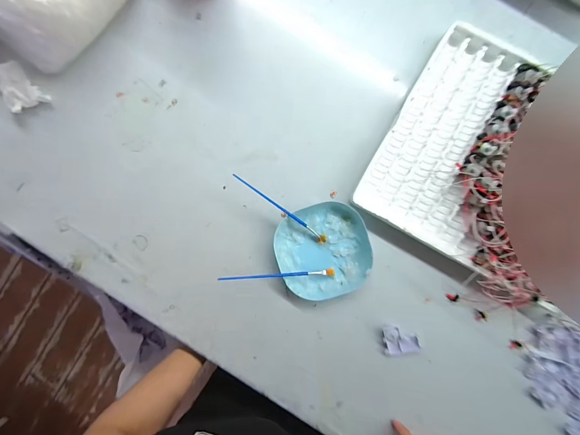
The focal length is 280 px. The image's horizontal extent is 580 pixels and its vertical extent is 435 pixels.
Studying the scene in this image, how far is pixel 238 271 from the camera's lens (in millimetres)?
436

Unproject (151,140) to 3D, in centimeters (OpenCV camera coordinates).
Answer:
(-22.0, -12.3, 44.8)

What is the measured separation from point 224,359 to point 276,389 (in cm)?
9.2

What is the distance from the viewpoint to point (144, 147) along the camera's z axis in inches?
17.68

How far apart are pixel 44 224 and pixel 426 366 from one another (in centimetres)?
63.2

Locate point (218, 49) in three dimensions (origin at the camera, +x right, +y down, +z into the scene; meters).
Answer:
(-0.111, -0.260, 0.438)

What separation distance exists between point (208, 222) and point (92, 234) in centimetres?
18.8

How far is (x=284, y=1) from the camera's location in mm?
436

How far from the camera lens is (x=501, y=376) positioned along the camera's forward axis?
0.415m

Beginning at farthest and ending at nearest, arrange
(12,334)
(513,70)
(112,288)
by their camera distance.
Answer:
(12,334) > (112,288) > (513,70)

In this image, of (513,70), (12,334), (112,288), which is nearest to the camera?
(513,70)

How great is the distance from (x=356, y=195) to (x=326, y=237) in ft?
0.250

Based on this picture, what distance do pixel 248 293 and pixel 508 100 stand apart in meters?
0.449

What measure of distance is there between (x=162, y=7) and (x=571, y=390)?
2.675ft

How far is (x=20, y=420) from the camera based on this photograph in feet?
4.073

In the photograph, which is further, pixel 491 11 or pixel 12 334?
pixel 12 334

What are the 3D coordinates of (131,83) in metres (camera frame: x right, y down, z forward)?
(-0.250, -0.212, 0.446)

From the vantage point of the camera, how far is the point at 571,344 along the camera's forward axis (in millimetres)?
392

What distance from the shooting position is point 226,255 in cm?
43.8

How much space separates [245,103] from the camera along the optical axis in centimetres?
44.0

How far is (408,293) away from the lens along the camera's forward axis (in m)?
0.421

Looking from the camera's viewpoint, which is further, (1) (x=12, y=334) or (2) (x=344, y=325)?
(1) (x=12, y=334)

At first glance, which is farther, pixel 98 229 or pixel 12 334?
pixel 12 334
